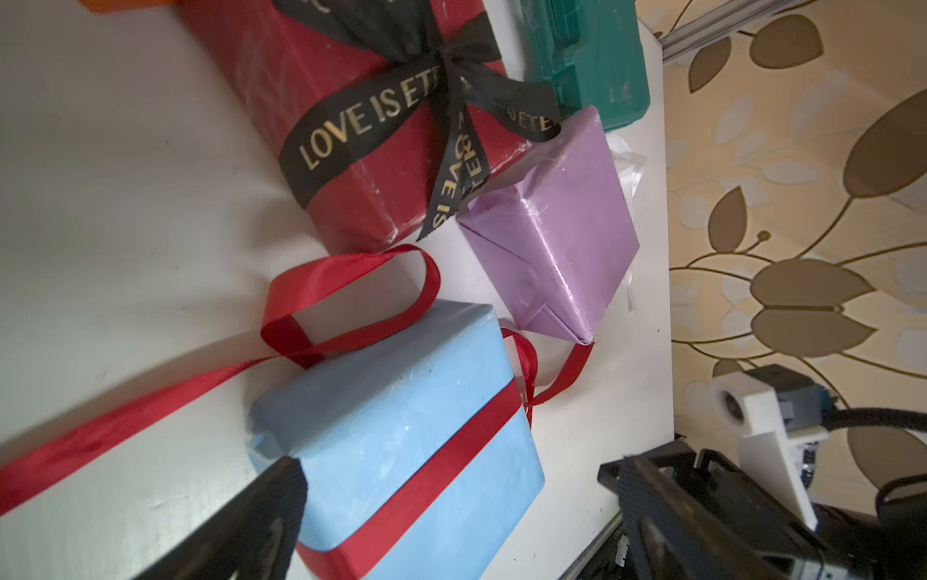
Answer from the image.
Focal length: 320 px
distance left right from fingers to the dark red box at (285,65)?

left by 0.071 meters

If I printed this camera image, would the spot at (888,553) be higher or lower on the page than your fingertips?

lower

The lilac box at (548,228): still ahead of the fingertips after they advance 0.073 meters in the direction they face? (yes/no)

yes

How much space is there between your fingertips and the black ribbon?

0.161 meters

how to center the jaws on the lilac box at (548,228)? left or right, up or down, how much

right by 0.061 meters, up by 0.021 meters

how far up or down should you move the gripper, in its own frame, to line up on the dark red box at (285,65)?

up by 0.105 meters

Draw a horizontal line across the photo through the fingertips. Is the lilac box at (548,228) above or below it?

above

